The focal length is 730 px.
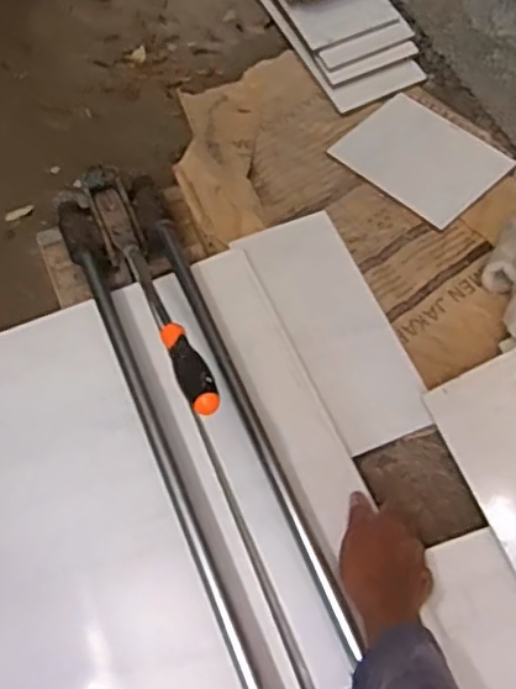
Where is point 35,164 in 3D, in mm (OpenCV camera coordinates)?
(-330, -266, 1076)

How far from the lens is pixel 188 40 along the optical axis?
1.187 metres

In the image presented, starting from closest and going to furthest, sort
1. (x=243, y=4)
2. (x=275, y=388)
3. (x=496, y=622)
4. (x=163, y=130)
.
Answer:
(x=496, y=622) → (x=275, y=388) → (x=163, y=130) → (x=243, y=4)

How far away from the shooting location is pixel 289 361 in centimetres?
85.7

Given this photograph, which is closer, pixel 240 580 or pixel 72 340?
pixel 240 580

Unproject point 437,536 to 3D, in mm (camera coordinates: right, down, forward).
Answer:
(194, 208, 796)

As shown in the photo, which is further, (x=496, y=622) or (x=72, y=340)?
(x=72, y=340)

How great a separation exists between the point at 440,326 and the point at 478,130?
33.7 cm

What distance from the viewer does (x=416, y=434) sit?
85.0cm

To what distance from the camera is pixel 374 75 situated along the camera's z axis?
109.9 centimetres

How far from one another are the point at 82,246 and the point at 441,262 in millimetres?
449

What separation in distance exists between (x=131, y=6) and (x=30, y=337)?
66.9 centimetres

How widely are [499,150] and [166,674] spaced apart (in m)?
0.797

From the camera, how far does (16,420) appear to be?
2.673 feet

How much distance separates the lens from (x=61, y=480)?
78.3 centimetres

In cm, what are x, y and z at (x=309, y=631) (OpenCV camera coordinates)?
(5.0, 28.0, 71.5)

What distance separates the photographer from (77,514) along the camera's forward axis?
0.769m

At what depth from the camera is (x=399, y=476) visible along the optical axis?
0.835 meters

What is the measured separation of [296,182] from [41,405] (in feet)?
1.577

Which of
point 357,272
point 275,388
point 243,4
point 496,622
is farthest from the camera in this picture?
point 243,4

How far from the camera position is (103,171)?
0.890 metres

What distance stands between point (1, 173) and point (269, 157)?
0.394 m

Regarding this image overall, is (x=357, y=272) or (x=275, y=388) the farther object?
(x=357, y=272)
